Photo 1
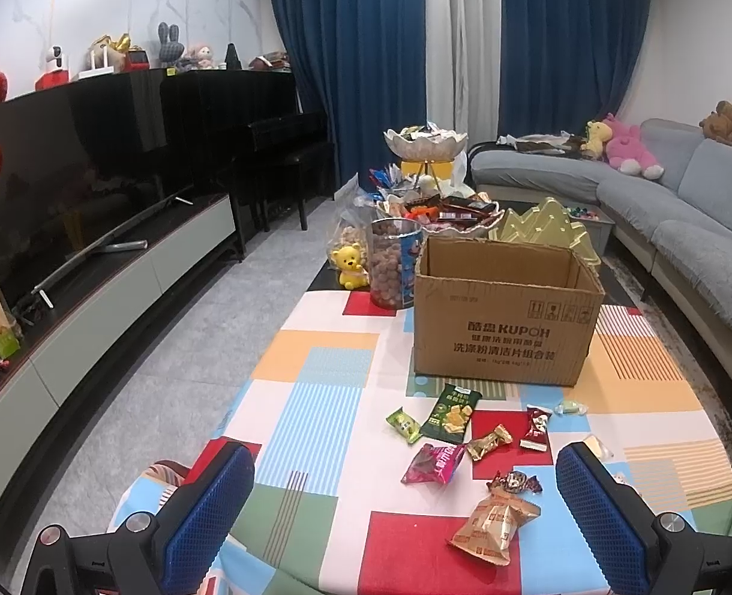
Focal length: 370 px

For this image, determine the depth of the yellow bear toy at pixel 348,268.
approx. 28.0 inches

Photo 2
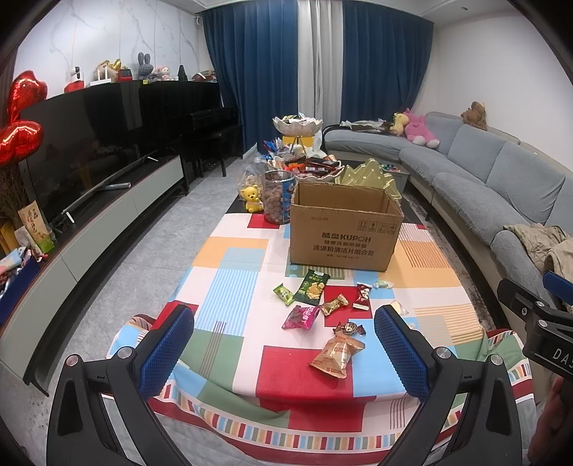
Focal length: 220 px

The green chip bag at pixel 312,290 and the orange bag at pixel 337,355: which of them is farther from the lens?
the green chip bag

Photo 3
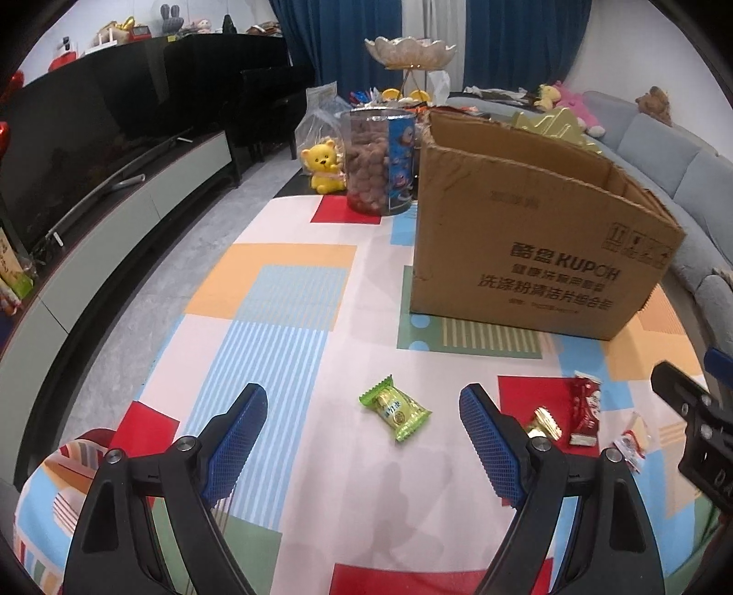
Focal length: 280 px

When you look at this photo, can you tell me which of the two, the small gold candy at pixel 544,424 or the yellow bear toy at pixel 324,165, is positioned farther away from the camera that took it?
the yellow bear toy

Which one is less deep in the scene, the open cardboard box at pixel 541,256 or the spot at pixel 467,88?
the open cardboard box at pixel 541,256

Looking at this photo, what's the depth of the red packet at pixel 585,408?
approx. 6.2 inches

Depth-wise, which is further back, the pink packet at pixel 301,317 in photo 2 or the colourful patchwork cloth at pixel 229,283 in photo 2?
the colourful patchwork cloth

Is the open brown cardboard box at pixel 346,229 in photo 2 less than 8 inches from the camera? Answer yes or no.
no

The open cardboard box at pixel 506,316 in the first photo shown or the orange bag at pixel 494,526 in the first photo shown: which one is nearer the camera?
the orange bag

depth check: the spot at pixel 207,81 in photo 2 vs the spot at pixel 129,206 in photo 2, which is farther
the spot at pixel 207,81 in photo 2

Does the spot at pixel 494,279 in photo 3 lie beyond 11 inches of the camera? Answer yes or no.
no

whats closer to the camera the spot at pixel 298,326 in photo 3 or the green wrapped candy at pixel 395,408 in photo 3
the green wrapped candy at pixel 395,408 in photo 3

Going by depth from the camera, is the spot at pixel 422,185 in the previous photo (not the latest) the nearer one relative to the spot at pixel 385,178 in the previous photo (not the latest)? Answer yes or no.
no

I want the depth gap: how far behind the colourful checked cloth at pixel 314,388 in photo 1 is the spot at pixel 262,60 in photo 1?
approx. 69.0 inches

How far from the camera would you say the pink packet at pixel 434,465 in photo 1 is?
approx. 12.9 inches

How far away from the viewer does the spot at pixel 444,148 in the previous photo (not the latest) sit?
approx. 67.7 inches

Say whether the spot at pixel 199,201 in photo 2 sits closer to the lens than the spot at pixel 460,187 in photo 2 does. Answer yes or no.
no

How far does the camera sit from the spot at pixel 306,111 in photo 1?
approx. 106.9 inches

